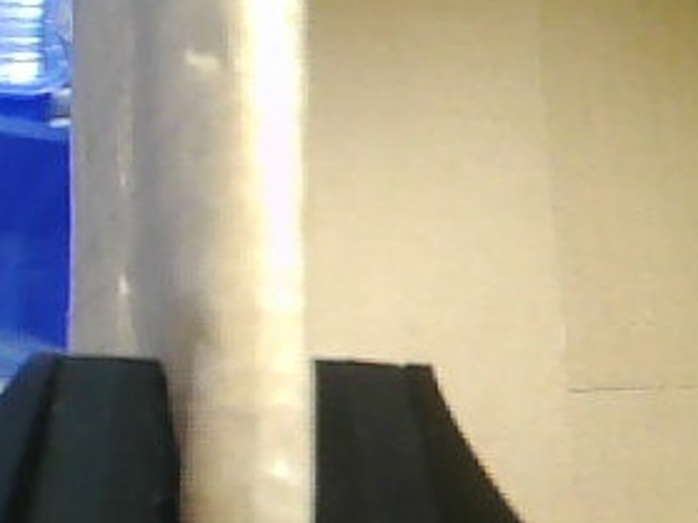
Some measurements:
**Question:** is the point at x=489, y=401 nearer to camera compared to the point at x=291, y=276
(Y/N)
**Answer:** N

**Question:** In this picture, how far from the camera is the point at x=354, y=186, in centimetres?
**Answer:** 33.6 cm, roughly.

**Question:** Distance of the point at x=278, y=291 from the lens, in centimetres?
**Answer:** Roughly 9.9 cm from the viewpoint.

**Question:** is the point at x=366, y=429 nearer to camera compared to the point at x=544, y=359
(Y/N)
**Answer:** Y

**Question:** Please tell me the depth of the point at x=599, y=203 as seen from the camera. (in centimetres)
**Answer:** Around 36.1 cm.

